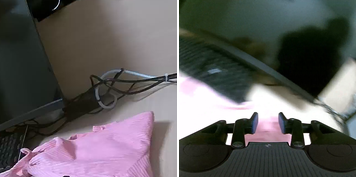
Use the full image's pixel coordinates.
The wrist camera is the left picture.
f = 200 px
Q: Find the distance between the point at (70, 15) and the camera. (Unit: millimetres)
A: 551 millimetres
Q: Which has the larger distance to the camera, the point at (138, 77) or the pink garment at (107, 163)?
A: the point at (138, 77)
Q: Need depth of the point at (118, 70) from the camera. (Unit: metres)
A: 0.515 metres
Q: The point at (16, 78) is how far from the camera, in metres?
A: 0.437 metres
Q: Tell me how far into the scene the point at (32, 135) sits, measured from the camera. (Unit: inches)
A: 23.4 inches
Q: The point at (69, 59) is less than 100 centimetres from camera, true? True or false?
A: true
